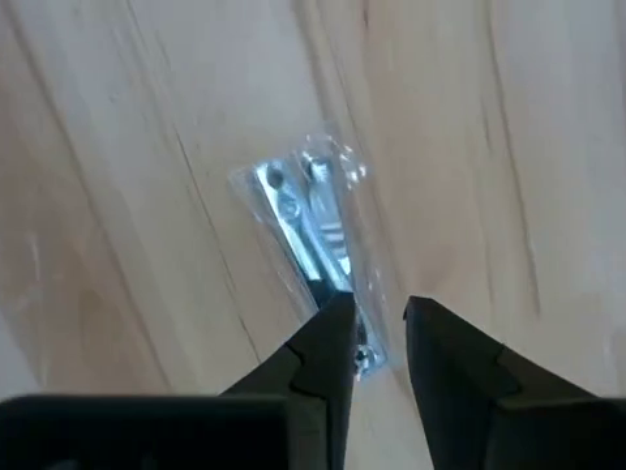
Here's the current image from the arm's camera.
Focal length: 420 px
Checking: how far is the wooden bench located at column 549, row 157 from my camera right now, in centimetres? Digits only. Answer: 17.1
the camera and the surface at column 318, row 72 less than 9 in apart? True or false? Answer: true
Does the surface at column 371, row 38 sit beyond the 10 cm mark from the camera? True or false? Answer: true
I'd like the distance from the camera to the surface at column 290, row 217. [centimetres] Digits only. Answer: 14.7
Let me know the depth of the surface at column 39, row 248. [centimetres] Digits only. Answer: 13.2
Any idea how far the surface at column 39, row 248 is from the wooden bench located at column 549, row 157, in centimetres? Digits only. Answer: 18.8
